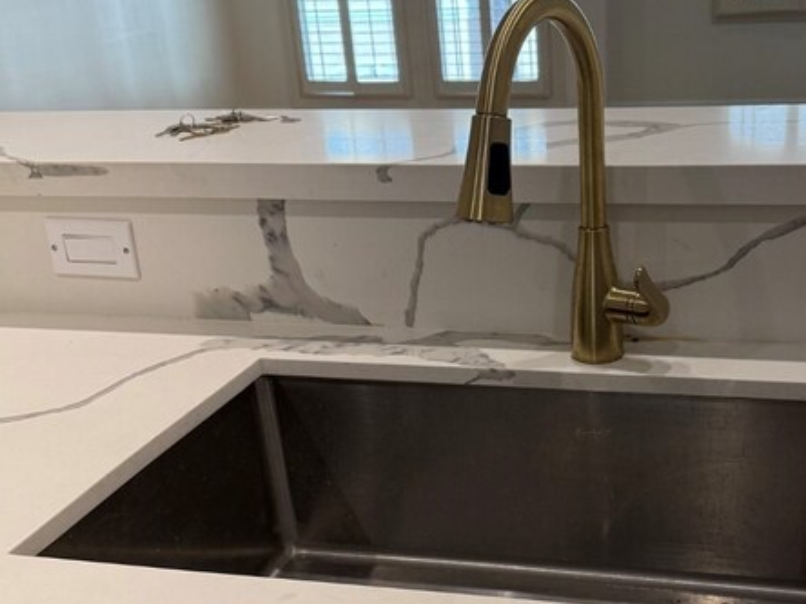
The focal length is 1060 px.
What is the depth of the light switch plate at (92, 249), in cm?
123.4
